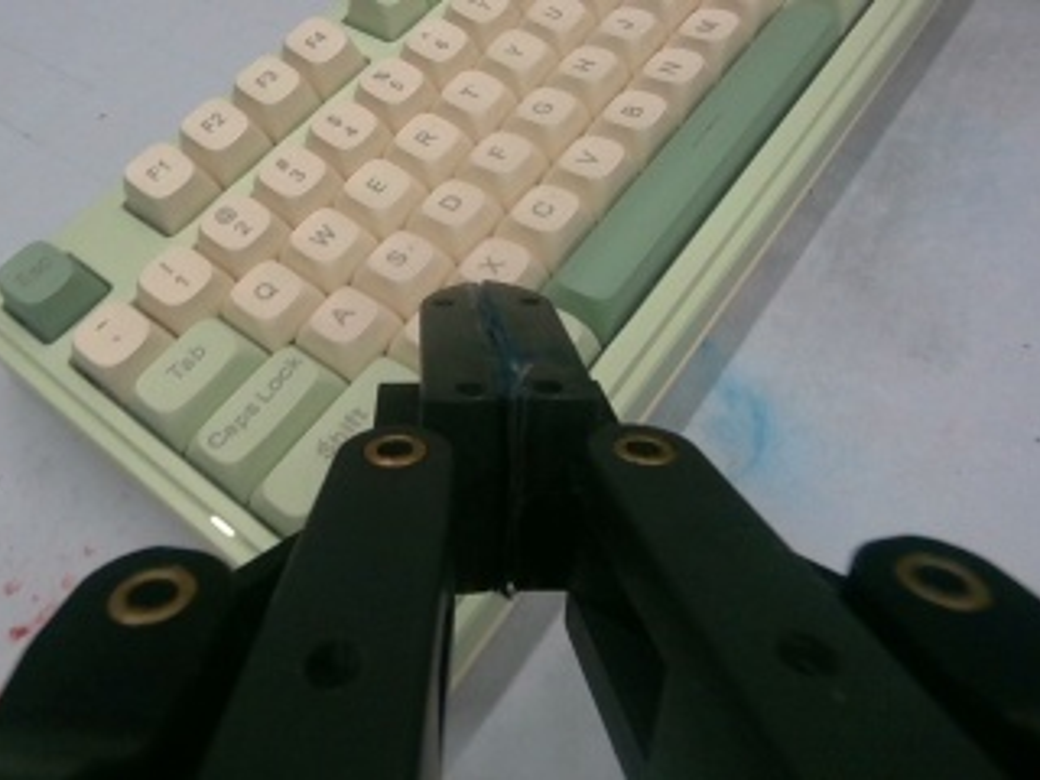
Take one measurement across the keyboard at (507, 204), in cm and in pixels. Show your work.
True size ≈ 23.3 cm
Edges: (25, 381), (892, 64)
Size in the image = √((892 − 25)² + (381 − 64)²) = 923 px
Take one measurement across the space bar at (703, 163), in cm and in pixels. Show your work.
True size ≈ 1.6 cm
Edges: (675, 140), (727, 184)
Size in the image = √((727 − 675)² + (184 − 140)²) = 68 px
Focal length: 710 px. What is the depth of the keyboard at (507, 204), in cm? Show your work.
Distance = focal length × true size ÷ size in the image = 710 × 23.3 ÷ 923 = 17.9 cm
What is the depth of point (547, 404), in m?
0.085
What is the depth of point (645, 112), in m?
0.169
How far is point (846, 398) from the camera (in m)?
0.156
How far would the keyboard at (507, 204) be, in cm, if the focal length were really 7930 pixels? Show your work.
Distance = focal length × true size ÷ size in the image = 7930 × 23.3 ÷ 923 = 200.2 cm
